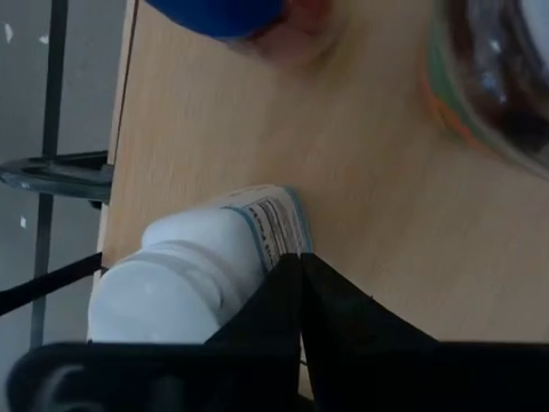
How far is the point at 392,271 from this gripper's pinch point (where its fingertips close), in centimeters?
5.4

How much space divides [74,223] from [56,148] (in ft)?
0.950

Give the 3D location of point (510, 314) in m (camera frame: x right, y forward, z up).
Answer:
(0.087, 0.136, -0.040)

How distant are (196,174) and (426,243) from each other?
100 mm

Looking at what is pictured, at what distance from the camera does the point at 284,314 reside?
0.069m

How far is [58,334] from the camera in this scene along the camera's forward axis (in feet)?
5.174

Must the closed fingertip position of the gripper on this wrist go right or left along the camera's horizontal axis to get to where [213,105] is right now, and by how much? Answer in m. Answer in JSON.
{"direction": "left", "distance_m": 0.035}

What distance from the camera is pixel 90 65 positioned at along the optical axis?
4.066ft

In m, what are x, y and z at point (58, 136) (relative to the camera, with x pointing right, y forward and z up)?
(-0.793, 1.345, 0.255)

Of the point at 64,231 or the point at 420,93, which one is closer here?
the point at 420,93

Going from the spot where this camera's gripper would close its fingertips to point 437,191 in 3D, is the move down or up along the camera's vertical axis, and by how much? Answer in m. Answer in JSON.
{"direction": "up", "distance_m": 0.025}

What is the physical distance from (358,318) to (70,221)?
1567 mm

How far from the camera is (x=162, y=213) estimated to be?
17.5cm

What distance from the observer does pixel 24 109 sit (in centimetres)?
137.2

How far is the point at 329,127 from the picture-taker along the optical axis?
0.470ft

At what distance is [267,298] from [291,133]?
88 millimetres

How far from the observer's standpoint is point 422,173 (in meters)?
0.136

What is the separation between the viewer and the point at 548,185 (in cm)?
12.4

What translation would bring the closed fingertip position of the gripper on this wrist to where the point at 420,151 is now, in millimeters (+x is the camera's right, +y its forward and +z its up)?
(44, 25, 40)

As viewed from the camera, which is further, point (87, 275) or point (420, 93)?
point (87, 275)

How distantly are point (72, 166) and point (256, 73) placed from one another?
143 millimetres

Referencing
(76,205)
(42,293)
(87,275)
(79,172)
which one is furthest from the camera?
(76,205)

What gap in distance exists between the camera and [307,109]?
0.474 feet

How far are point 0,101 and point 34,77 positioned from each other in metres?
0.212

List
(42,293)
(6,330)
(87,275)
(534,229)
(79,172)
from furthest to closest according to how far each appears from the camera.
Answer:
(6,330)
(79,172)
(87,275)
(42,293)
(534,229)

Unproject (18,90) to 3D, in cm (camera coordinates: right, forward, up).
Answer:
(-95.8, 136.5, 43.1)

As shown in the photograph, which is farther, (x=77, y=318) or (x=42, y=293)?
(x=77, y=318)
